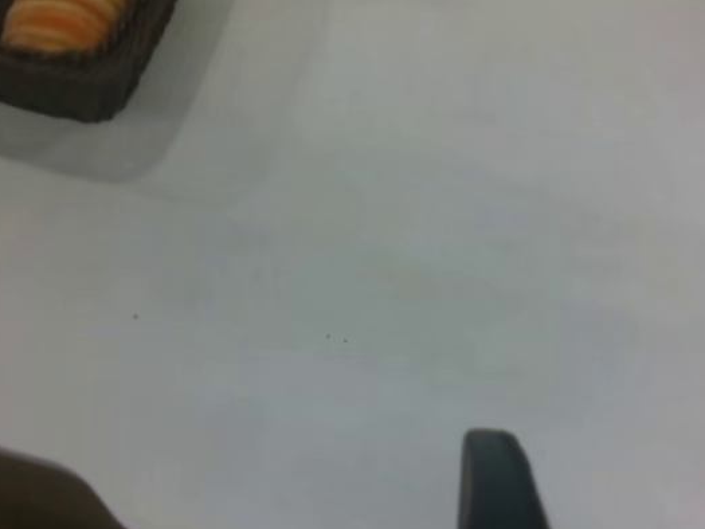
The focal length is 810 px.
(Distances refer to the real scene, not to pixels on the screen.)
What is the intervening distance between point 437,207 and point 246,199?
0.115 m

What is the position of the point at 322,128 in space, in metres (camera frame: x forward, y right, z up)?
(0.517, -0.019, 0.086)

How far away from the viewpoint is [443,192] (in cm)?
50.2

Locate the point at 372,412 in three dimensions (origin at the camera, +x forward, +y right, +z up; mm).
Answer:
(435, 11, -79)

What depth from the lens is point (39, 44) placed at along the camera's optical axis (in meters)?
0.438

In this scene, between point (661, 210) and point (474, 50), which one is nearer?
point (661, 210)

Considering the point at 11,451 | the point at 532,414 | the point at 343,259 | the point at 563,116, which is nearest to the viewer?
the point at 11,451

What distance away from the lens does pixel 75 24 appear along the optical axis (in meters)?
0.447

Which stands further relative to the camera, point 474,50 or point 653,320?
point 474,50

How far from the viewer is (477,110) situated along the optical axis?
1.746ft

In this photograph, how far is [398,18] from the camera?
1.848 feet

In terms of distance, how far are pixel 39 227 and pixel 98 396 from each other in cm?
11.1

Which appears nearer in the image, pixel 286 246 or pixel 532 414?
pixel 532 414

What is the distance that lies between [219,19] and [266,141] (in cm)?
10.3

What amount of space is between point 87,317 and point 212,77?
7.08 inches

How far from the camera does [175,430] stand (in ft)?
1.386

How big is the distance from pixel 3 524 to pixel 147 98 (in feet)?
0.870

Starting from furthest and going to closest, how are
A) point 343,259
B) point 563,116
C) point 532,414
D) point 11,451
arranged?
point 563,116 → point 343,259 → point 532,414 → point 11,451

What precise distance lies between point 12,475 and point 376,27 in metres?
0.359

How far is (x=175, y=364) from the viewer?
439 mm

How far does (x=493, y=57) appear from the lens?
554mm

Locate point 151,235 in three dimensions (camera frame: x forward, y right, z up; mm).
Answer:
(473, -117, 17)

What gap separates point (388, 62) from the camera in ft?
1.788
